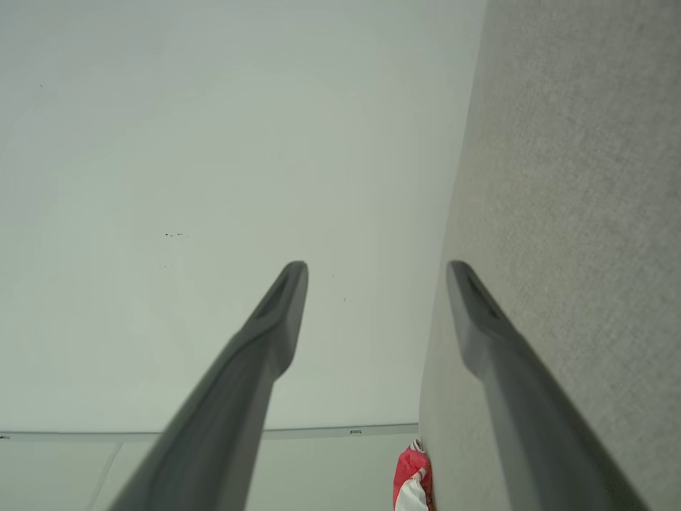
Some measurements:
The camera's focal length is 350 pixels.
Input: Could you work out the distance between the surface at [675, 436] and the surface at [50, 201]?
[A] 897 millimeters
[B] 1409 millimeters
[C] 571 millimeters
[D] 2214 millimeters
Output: [A] 897 millimeters
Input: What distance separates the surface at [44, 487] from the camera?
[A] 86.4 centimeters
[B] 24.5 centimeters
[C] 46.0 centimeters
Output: [A] 86.4 centimeters
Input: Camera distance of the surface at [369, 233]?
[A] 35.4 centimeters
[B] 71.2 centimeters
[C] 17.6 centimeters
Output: [B] 71.2 centimeters
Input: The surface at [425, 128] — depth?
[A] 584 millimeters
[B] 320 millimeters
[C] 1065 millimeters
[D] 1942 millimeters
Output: [A] 584 millimeters
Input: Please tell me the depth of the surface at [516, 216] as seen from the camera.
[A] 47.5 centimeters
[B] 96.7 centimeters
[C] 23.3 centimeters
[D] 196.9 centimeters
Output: [C] 23.3 centimeters
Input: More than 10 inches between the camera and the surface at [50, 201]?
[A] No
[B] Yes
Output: [B] Yes
